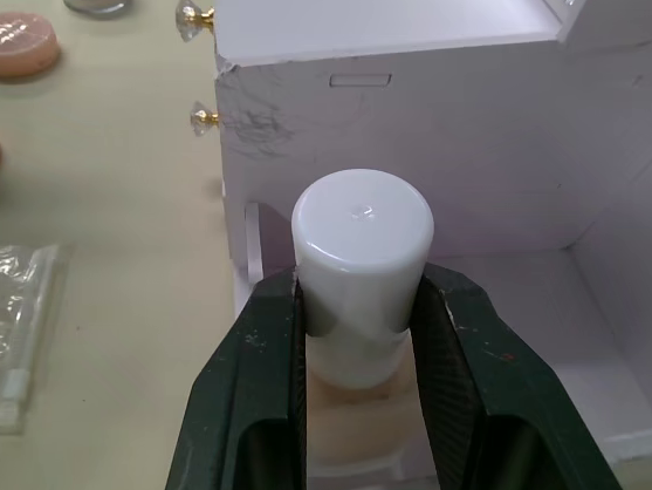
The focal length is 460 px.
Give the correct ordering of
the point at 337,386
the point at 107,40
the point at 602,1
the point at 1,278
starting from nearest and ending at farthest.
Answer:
1. the point at 337,386
2. the point at 602,1
3. the point at 1,278
4. the point at 107,40

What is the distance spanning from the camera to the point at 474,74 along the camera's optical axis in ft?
0.477

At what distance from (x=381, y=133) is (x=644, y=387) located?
0.505 feet

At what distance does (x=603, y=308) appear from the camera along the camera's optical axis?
21.4 centimetres

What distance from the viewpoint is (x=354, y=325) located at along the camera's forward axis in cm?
8.6

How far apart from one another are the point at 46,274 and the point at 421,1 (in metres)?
0.210

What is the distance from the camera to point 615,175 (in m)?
0.187

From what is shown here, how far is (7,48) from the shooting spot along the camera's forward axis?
0.980 feet

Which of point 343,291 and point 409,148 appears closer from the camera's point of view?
point 343,291

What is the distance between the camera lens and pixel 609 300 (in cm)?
21.2

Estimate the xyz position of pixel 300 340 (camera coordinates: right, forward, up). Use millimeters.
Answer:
(-4, 77, -16)

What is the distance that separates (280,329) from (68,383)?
0.168 m

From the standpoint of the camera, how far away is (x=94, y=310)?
0.215m

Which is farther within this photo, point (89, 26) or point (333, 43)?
point (89, 26)

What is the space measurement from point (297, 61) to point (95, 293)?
6.13 inches

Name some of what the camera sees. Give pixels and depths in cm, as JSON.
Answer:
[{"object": "white cap", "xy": [361, 246], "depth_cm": 7.8}]

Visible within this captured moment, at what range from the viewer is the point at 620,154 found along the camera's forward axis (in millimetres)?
178

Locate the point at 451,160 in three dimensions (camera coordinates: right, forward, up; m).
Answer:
(0.047, 0.172, 0.032)
